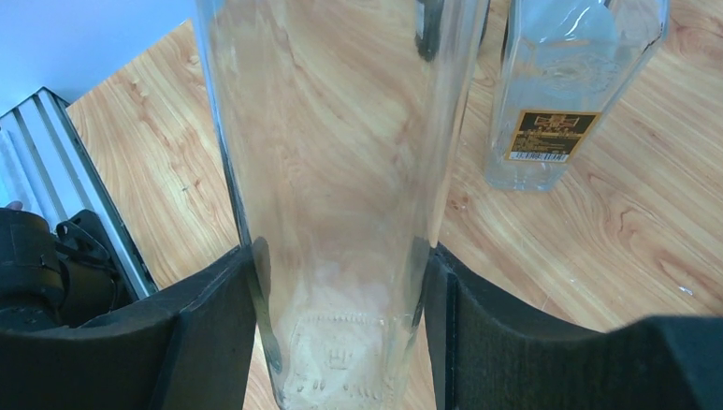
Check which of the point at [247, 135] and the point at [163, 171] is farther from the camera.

The point at [163, 171]

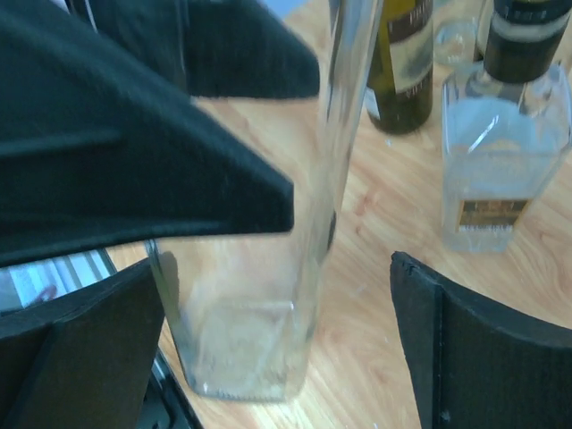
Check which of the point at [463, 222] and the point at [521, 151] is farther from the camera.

The point at [463, 222]

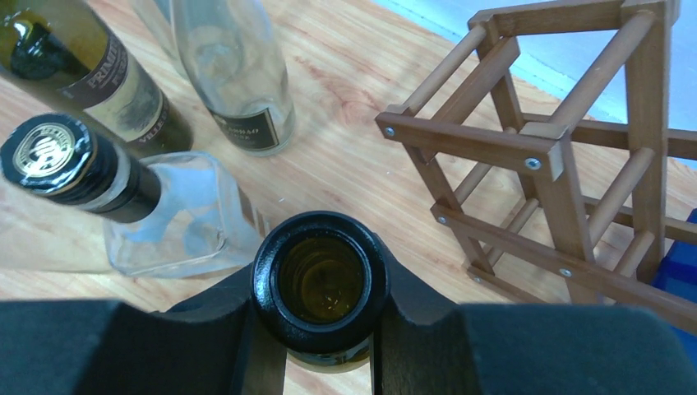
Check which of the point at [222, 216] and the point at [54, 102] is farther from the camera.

The point at [54, 102]

